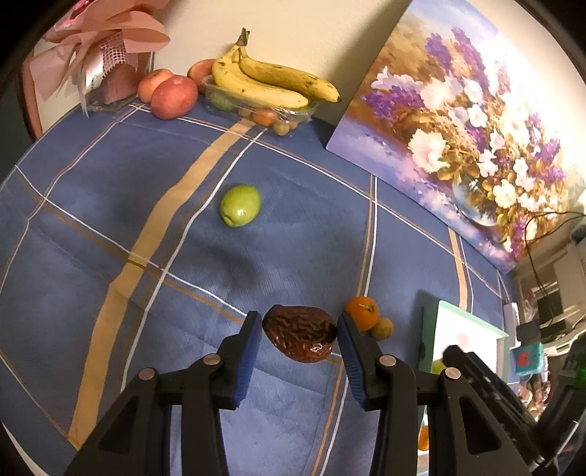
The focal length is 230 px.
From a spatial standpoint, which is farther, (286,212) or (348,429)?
(286,212)

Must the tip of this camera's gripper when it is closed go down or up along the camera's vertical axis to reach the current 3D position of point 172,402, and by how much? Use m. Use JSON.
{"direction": "down", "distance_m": 0.019}

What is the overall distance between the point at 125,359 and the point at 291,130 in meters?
0.38

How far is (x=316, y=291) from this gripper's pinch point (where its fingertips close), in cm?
9.6

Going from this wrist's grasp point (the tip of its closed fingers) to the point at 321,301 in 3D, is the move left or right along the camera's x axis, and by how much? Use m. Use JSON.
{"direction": "right", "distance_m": 0.026}

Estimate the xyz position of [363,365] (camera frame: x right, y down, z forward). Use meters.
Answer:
(0.026, 0.041, 0.076)

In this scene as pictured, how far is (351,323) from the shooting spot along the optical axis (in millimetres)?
105

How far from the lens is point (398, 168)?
331 millimetres

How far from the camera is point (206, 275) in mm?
193

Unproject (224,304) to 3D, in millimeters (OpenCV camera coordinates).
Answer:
(-63, 41, 189)

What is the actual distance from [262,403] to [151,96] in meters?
0.42

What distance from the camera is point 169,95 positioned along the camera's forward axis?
223 mm

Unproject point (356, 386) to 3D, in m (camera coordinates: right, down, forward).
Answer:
(0.024, 0.050, 0.075)

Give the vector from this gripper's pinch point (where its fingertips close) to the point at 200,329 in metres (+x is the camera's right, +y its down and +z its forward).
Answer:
(-0.081, 0.027, 0.042)

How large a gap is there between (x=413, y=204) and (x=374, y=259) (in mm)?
176

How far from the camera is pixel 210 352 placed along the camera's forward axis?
0.17 m

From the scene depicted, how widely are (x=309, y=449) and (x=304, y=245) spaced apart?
21.2 cm

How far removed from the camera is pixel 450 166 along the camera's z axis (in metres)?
0.30

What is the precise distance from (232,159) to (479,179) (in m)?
0.42

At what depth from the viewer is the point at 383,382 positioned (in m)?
0.07

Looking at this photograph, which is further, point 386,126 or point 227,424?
point 386,126

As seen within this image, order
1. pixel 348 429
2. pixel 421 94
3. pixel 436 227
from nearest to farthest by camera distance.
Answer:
pixel 348 429
pixel 421 94
pixel 436 227

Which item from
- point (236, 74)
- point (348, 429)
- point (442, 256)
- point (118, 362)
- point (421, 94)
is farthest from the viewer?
point (442, 256)

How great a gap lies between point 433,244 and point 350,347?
32.5 cm

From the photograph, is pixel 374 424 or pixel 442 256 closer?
pixel 374 424

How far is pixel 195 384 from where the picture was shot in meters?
0.06

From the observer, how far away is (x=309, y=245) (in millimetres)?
244
